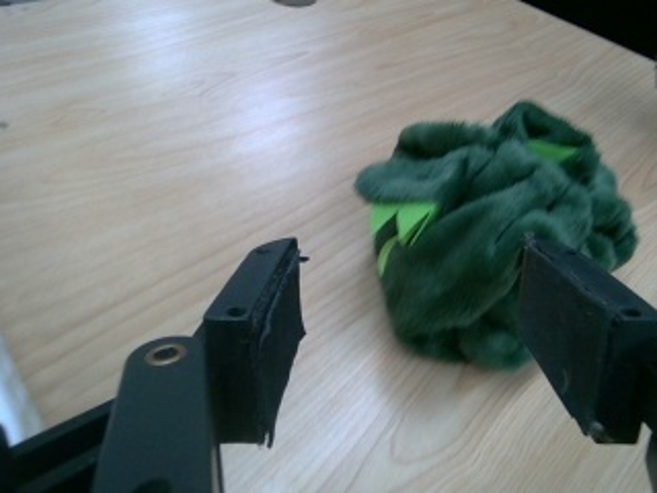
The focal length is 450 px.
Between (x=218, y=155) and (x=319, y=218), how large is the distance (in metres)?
0.082

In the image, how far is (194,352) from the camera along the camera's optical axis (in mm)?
68

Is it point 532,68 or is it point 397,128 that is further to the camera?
point 532,68

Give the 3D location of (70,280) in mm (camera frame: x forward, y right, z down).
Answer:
(220, -121, 16)

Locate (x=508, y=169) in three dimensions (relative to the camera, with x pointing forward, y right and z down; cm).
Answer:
(16.9, 7.0, -3.0)

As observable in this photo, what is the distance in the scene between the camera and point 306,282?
0.226 m

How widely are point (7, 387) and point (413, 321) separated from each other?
0.161 meters

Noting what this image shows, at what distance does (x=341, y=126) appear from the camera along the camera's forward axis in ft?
1.043

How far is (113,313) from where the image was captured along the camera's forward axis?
209mm

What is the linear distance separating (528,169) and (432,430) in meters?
0.112

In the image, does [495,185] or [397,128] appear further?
[397,128]

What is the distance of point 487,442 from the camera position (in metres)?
0.177

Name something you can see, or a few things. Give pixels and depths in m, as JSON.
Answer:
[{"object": "cloth", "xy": [501, 241], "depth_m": 0.156}]

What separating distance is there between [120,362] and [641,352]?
7.45 inches

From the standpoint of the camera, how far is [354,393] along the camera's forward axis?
0.189m

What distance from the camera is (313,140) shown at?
11.95 inches

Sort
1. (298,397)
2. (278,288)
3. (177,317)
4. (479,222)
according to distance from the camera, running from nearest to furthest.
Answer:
(278,288), (479,222), (298,397), (177,317)

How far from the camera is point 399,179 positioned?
0.192 m
